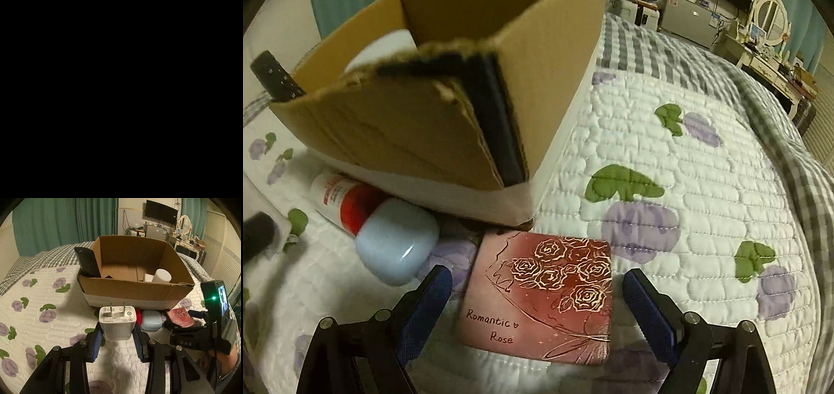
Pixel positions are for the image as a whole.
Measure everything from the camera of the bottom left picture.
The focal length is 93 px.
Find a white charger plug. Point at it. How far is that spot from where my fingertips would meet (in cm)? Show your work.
Where the fingertips would meet: at (117, 325), depth ≈ 13.1 cm
White charger plug: at (117, 323), depth ≈ 9.4 cm
Ahead = object depth - fingertip depth = 9.4 - 13.1 = -3.7 cm
Right of the fingertips ≈ 0.1 cm
Down from the fingertips ≈ -1.2 cm
Total distance = √(ahead² + right² + down²) = √((-3.7)² + 0.1² + (-1.2)²) = 3.9 cm
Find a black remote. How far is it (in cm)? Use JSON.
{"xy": [87, 263], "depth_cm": 11.5}
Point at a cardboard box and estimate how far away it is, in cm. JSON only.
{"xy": [135, 291], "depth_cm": 14.7}
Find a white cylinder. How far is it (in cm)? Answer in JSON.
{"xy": [162, 275], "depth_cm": 14.9}
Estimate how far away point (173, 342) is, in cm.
12.7
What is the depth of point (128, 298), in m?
0.164
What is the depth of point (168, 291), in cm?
14.4
